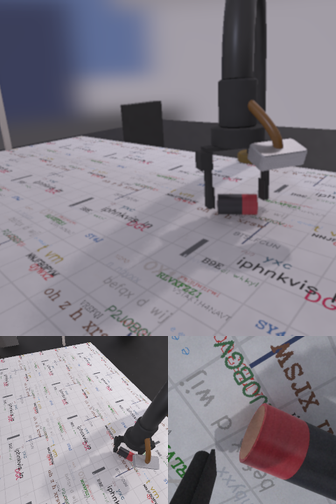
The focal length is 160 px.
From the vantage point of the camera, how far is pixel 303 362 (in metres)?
0.087

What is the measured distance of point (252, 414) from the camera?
9.9cm

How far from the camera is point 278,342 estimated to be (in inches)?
3.26

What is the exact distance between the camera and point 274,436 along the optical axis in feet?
0.231
